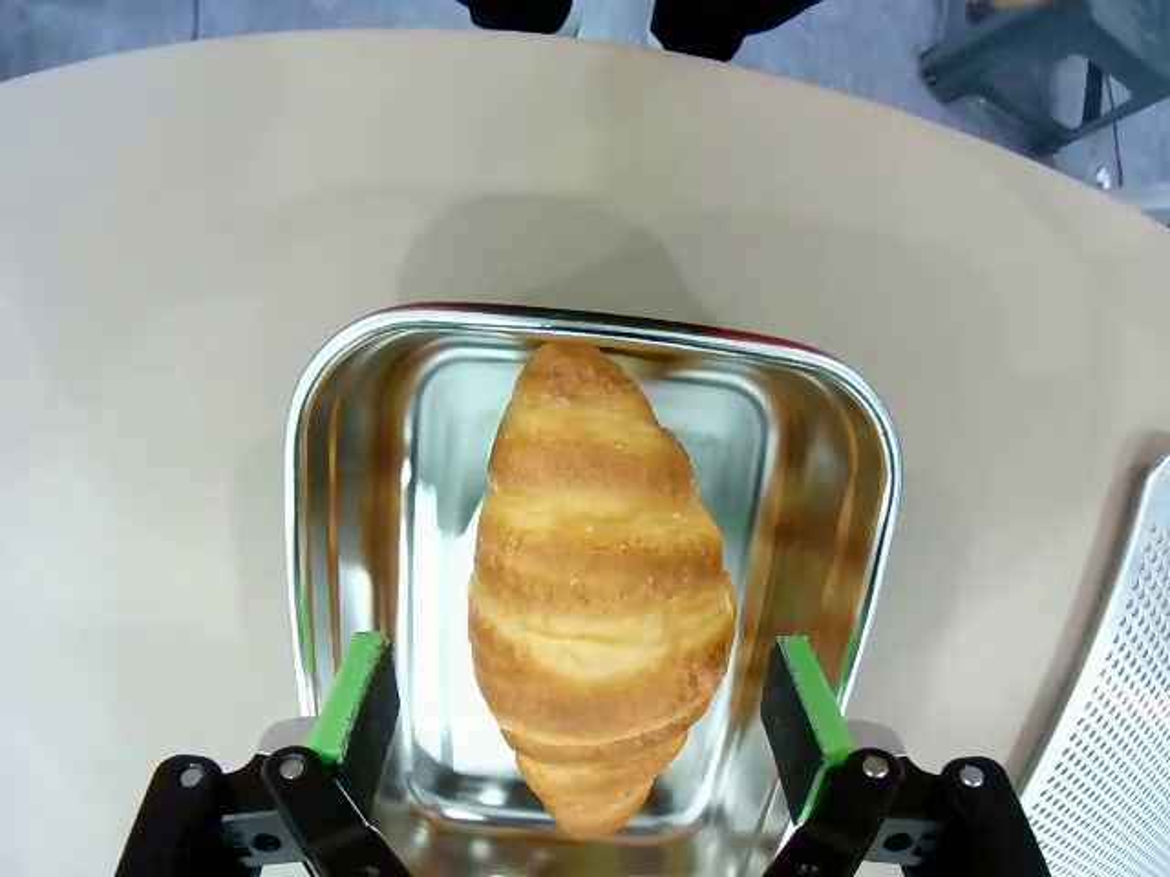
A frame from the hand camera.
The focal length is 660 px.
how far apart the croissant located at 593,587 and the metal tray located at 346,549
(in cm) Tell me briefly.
~6.4 centimetres
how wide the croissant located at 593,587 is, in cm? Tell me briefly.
Around 6.3 centimetres across.
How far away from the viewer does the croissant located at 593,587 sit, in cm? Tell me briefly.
Estimated at 13.8 centimetres.
